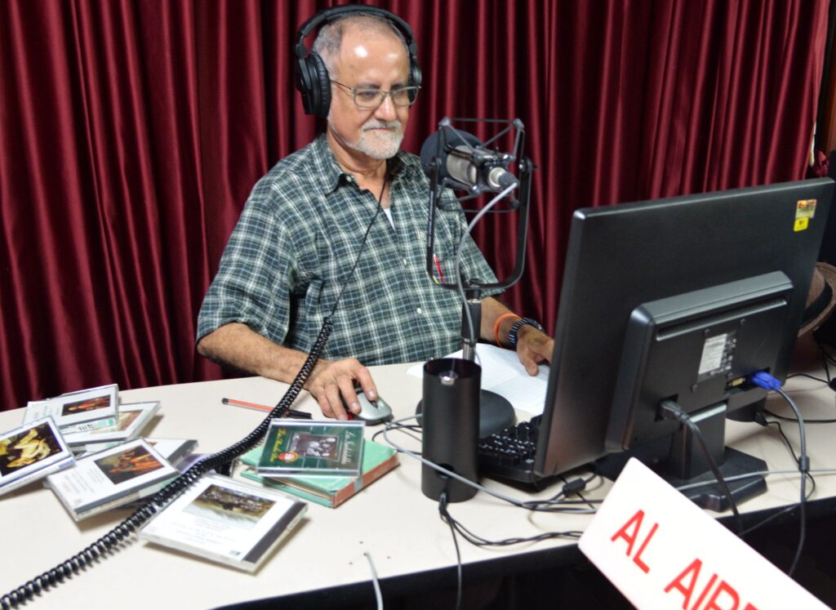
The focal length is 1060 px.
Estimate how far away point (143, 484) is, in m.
1.30
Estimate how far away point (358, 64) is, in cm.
198.0
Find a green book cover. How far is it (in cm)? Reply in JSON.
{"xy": [326, 485], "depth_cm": 132.5}
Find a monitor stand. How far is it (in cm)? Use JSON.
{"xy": [694, 464], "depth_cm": 137.4}
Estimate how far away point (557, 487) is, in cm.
137.2
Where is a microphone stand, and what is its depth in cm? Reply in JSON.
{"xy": [475, 287], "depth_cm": 137.4}
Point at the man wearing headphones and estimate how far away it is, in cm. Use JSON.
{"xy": [348, 233], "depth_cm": 200.3}
